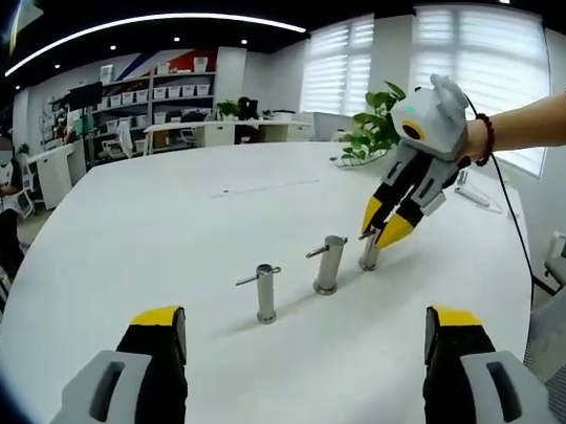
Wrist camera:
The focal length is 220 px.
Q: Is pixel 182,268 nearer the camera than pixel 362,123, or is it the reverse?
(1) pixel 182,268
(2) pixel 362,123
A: 1
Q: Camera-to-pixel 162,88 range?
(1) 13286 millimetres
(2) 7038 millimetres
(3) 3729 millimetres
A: 3
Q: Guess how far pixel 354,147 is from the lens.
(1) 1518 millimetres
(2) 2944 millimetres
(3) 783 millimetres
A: 3
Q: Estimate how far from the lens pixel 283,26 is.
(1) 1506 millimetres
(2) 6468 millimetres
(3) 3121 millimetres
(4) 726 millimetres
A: 3
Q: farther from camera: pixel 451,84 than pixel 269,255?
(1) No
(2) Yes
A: 1
